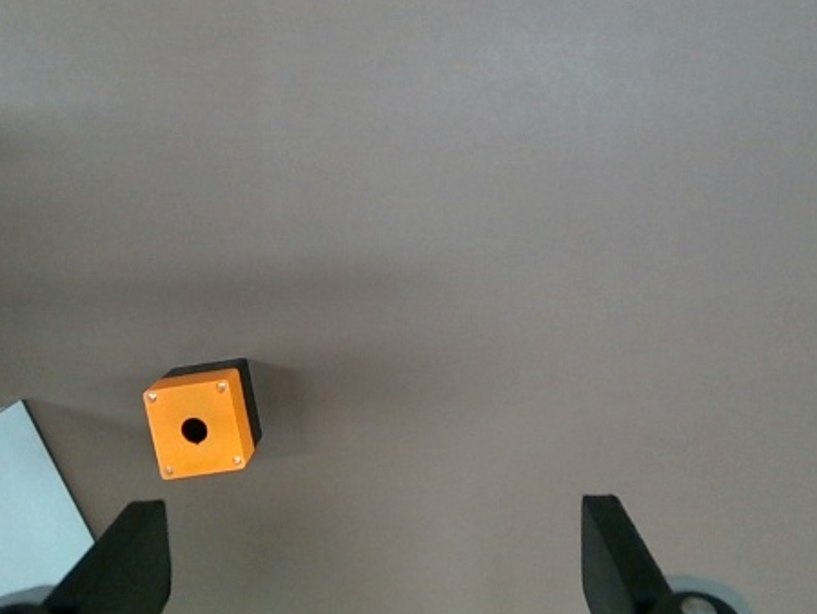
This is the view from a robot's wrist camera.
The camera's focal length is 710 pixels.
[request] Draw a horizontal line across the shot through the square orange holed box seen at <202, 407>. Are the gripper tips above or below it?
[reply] In the shot, the gripper tips are below the square orange holed box seen at <202, 407>.
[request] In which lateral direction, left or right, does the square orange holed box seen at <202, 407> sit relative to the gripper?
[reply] I'd say left.
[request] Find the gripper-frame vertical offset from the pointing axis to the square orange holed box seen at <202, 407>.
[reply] Shift 11.4 cm down.
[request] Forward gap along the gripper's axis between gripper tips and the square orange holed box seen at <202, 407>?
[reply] 39.8 cm.
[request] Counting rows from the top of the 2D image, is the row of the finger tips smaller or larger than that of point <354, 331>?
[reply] The row number is larger for the finger tips.
